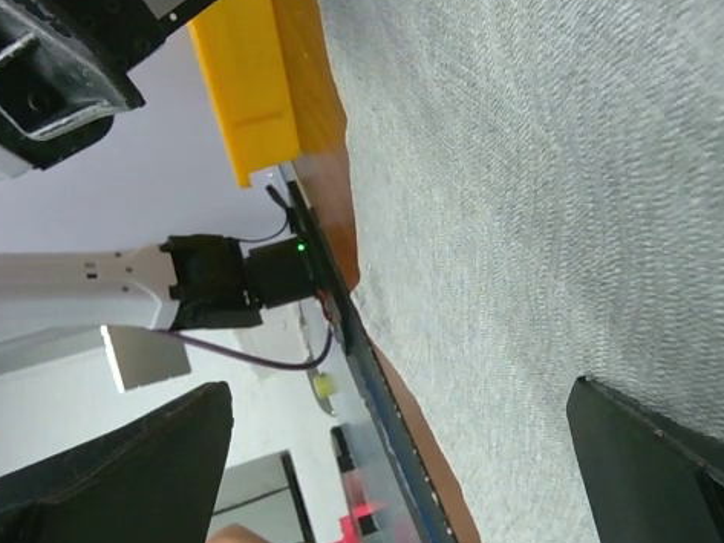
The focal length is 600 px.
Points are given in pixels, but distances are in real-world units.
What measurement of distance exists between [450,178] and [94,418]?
2.86 m

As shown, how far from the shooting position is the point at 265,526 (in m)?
2.63

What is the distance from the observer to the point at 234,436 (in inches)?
107.23

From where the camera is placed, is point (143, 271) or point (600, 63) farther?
point (143, 271)

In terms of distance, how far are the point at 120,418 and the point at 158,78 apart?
2.31m

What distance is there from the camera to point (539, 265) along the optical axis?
0.501 ft

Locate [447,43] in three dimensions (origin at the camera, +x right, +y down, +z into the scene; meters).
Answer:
(0.024, -0.063, 0.171)

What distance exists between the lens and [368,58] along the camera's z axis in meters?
0.25

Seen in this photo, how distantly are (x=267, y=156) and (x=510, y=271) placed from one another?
409mm

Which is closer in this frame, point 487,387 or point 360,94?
point 487,387

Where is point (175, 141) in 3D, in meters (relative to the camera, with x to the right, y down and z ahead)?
(-0.238, -0.166, 0.805)

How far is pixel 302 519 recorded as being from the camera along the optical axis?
2.58 metres

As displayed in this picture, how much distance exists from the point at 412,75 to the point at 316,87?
20.5 cm

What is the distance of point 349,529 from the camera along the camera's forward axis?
113.3 centimetres

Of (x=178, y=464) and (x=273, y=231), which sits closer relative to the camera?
(x=178, y=464)

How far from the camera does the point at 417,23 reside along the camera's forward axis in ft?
0.62

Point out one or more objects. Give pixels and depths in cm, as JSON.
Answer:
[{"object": "napkin", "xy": [564, 169], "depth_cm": 13.0}]

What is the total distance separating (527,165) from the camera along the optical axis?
145 millimetres
